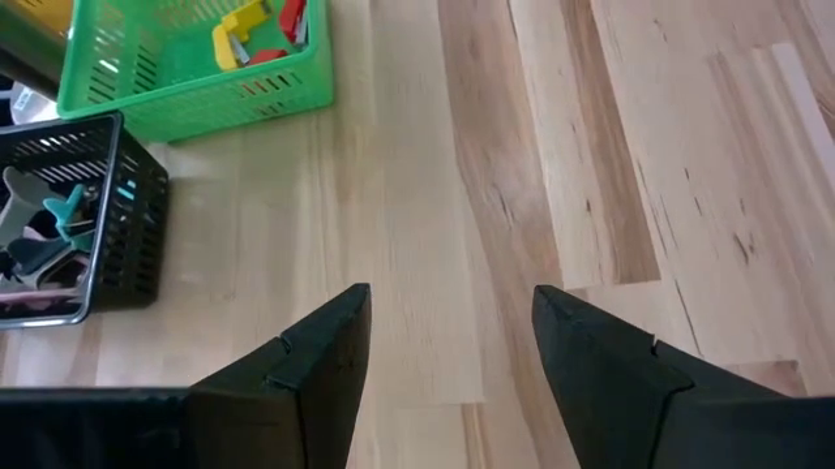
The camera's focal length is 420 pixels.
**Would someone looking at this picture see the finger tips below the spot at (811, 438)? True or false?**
False

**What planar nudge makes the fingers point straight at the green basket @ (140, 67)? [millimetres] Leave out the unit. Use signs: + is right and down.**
-205, -69

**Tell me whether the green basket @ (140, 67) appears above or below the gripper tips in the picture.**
Above

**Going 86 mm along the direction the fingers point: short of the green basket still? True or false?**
True

